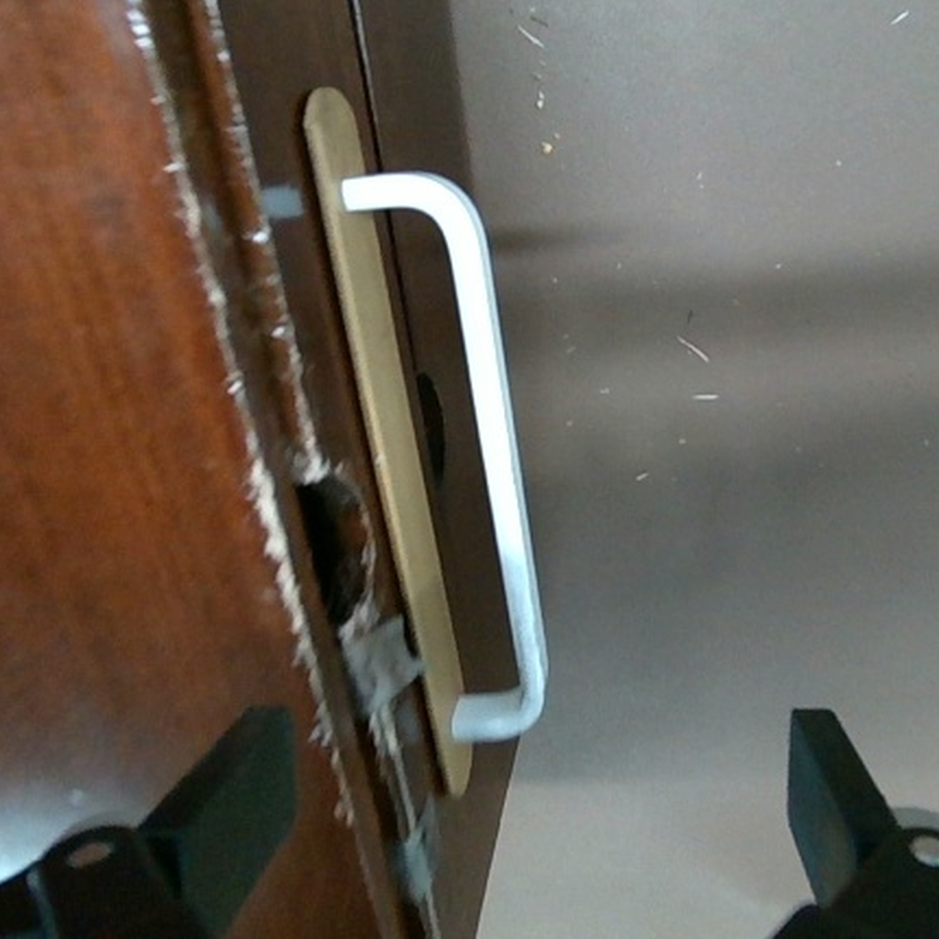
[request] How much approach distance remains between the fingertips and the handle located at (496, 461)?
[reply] 6.1 cm
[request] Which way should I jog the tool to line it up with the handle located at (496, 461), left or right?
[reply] left
